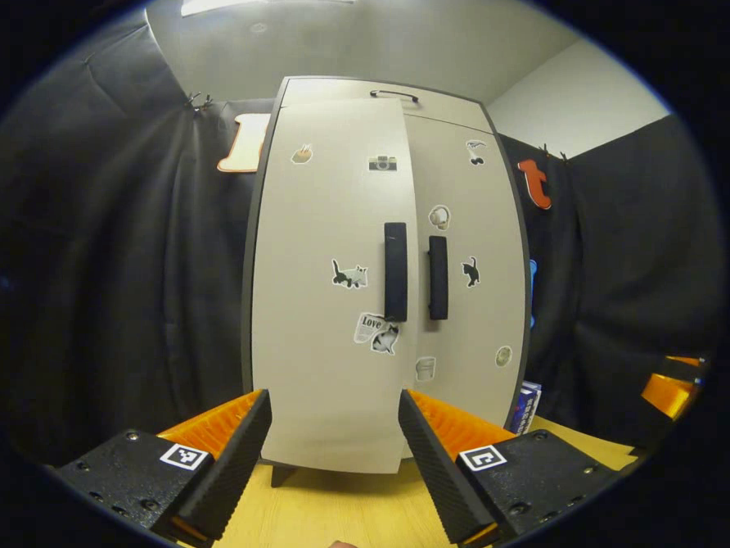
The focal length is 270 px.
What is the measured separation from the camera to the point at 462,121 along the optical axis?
432mm

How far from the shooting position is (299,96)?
0.40 metres

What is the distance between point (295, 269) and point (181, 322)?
0.52m

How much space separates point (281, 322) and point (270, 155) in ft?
0.96

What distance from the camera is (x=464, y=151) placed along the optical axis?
0.42 meters

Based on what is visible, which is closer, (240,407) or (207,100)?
(240,407)

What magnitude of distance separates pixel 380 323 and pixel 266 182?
0.28 m

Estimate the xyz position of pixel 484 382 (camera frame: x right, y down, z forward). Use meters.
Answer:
(0.210, 0.206, 0.378)

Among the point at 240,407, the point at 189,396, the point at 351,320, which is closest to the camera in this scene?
the point at 240,407

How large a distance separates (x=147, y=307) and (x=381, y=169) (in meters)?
0.66

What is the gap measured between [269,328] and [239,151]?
686 millimetres

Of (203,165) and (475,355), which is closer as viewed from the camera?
(475,355)

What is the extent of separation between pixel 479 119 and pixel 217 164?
0.75 metres

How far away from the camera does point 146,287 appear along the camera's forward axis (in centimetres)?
50.1

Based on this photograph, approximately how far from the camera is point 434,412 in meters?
0.11

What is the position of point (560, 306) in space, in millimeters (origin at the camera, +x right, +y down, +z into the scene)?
(755, 133, 791)

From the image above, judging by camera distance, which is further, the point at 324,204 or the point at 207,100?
the point at 207,100

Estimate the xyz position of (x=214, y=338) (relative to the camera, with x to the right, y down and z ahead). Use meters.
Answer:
(-0.430, 0.212, 0.640)

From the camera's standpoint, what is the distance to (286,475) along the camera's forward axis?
33.4cm

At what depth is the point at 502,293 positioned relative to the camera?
0.40 m

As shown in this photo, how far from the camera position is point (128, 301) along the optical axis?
1.419 ft

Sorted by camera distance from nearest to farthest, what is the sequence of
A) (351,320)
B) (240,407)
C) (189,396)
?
(240,407) < (351,320) < (189,396)

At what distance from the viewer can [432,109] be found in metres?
0.43
